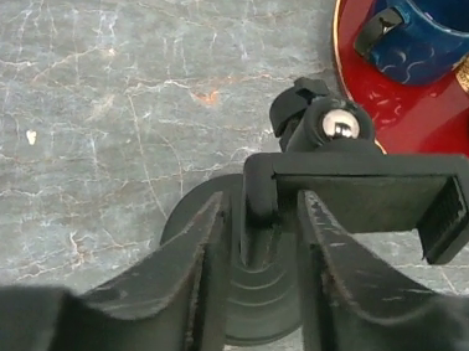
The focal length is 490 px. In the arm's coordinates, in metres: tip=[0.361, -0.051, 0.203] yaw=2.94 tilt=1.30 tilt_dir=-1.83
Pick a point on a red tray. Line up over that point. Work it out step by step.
Red tray: pixel (421, 119)
Spot straight below the gripper: (262, 208)
Offset right in the image ~ 0.161 m
Offset up in the image ~ 0.133 m
Image right, in the arm's axes = (cos(yaw), sin(yaw)) = (cos(2.94), sin(2.94)) = (-0.980, 0.200)
Image up, in the arm's axes = (-sin(yaw), cos(yaw)) = (-0.200, -0.980)
Move = offset right * image right + offset up * image up = 0.161 * (-0.980, 0.200) + 0.133 * (-0.200, -0.980) = (-0.184, -0.098) m
New position = tip + move = (0.361, -0.051) + (-0.184, -0.098) = (0.177, -0.149) m
Distance to move = sqrt((-0.184)**2 + (-0.098)**2) = 0.208 m
Lined up before the move (within 0.02 m)? 0.208 >= 0.02, so no
